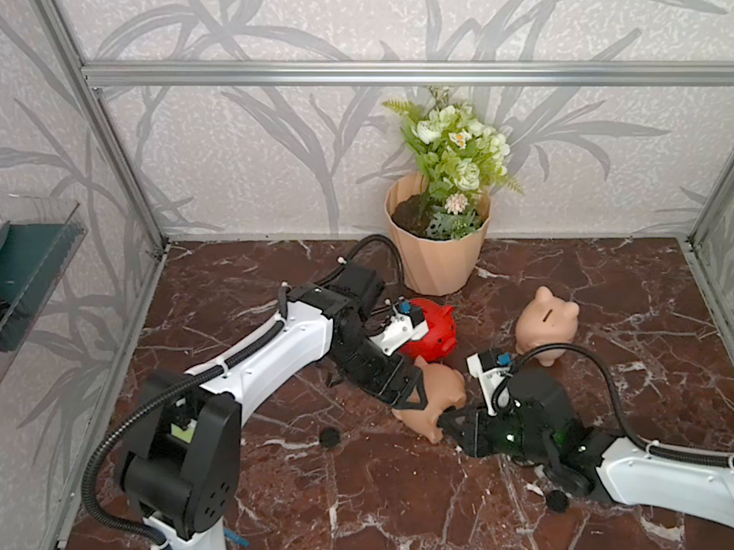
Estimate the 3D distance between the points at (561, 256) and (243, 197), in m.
0.683
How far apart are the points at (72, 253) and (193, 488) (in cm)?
45.4
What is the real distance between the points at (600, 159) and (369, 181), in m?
0.463
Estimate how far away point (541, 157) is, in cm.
112.4
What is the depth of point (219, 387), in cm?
51.1
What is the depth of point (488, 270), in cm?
118.0
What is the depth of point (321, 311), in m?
0.649
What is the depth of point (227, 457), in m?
0.496
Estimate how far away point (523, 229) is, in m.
1.264
